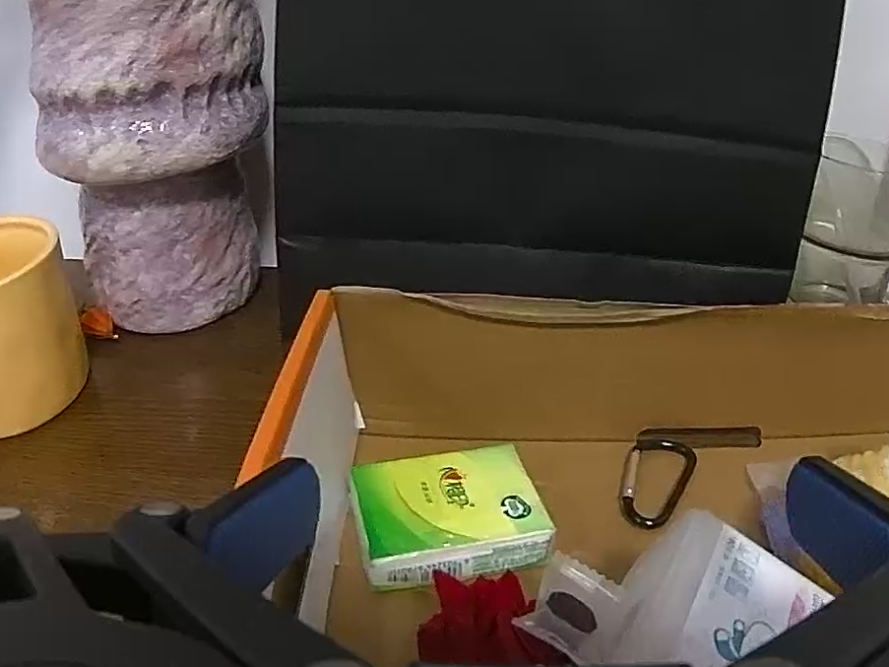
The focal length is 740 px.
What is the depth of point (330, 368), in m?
0.271
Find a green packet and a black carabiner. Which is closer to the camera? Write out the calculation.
Green packet: at (462, 514), depth ≈ 24.8 cm
Black carabiner: at (648, 442), depth ≈ 31.9 cm
Comparison: 24.8 < 31.9
Answer: green packet
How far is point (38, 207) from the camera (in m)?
0.442
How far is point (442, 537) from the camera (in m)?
0.238
